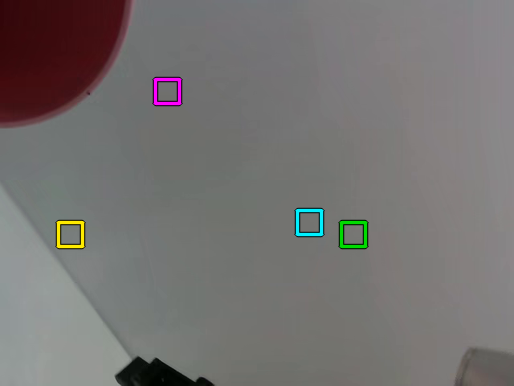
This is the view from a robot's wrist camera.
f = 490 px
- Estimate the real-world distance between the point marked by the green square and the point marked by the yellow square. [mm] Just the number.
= 304
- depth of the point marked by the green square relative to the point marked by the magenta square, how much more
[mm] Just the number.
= 88
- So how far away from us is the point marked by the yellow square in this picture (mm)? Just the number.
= 517
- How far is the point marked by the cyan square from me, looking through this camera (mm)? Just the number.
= 540
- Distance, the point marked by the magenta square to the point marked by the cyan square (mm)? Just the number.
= 207
